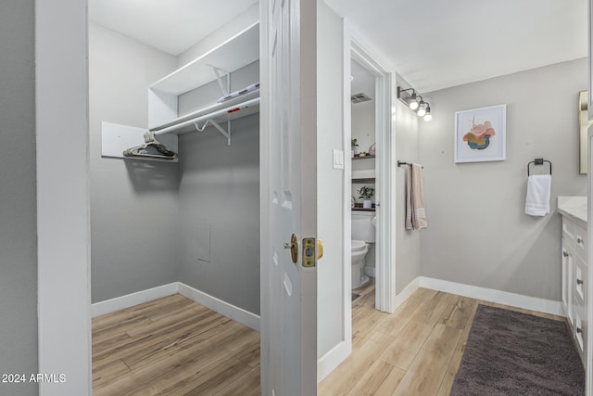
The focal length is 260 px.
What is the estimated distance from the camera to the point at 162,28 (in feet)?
7.27

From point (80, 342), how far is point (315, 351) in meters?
0.49

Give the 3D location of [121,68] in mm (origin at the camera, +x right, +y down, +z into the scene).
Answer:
(-1551, -1152, 2336)

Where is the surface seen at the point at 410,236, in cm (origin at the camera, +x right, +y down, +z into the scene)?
(122, 41, 282)

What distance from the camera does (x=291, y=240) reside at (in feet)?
2.30

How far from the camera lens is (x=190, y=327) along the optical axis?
6.78ft

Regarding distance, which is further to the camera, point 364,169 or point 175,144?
point 364,169

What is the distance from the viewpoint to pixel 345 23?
1.78m

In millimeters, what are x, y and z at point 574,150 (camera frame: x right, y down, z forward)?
(2382, -404, 2250)

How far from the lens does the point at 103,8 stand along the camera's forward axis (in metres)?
1.98

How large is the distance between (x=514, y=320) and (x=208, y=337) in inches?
98.9

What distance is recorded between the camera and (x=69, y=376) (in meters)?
0.49

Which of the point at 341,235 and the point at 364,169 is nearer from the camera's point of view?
the point at 341,235

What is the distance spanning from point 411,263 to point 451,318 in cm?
68

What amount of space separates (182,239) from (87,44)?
7.79 ft

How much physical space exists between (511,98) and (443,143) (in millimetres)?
686

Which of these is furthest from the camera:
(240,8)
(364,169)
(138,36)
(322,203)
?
(364,169)

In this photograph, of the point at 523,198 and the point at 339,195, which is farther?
the point at 523,198

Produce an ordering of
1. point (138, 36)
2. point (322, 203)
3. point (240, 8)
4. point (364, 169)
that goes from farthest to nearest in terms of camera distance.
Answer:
point (364, 169) > point (138, 36) > point (240, 8) > point (322, 203)

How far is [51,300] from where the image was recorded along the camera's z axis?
0.48 meters

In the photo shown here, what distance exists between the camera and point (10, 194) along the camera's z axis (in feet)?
1.50

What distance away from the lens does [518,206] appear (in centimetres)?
251

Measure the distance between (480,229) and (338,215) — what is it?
6.19ft
